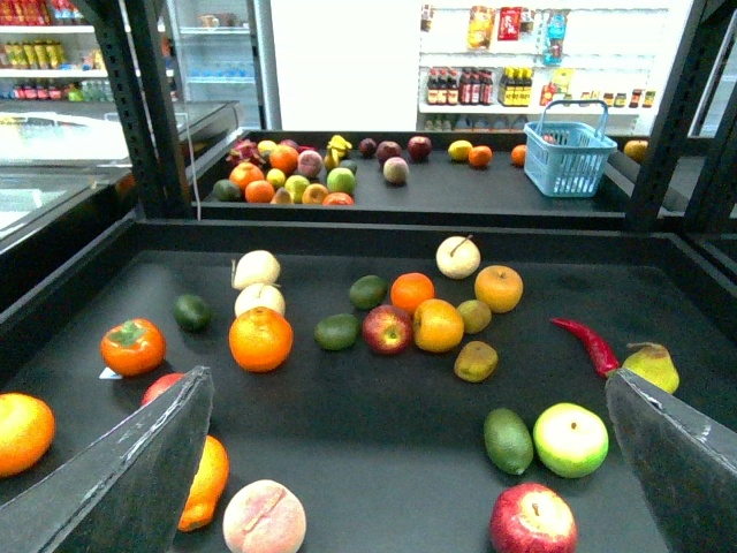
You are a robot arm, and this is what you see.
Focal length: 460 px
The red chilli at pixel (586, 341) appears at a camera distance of 749 mm.
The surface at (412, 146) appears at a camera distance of 1630 mm.
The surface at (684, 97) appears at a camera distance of 838 mm.
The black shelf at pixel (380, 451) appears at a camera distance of 593 mm.
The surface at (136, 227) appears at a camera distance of 1048 mm.
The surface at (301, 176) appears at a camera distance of 1410 mm.
